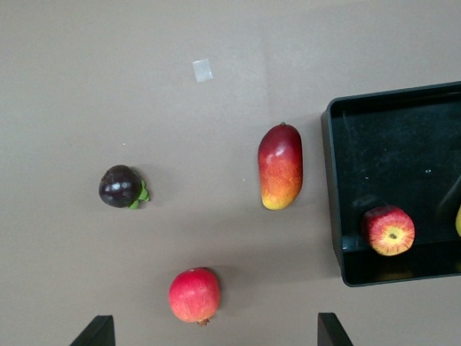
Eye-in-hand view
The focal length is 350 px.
planar end effector move to the dark purple fruit ... left: 15.7 cm / up: 4.0 cm
hand lateral shift for the apple at 388,228 ... right: 21.1 cm
end effector to the dark purple fruit axial ... 32.6 cm
the apple at 388,228 forward offset from the jaw tips along the tool axis ... 30.1 cm
